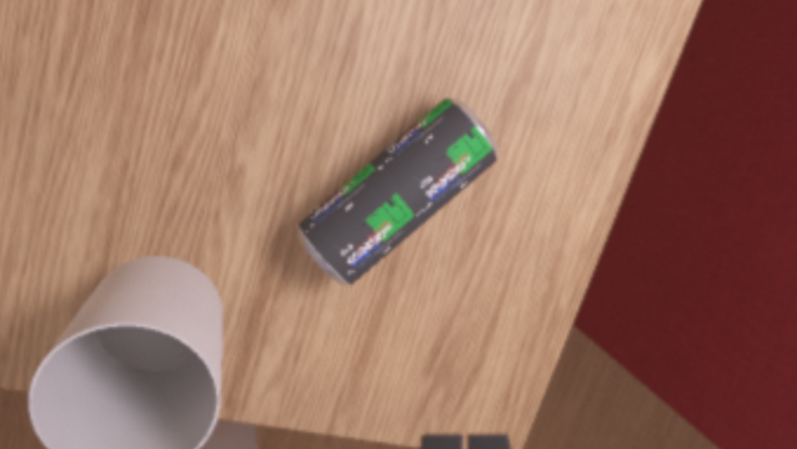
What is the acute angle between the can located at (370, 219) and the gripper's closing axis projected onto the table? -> ~37°
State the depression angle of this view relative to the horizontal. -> ~71°
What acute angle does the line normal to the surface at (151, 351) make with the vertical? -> ~0°
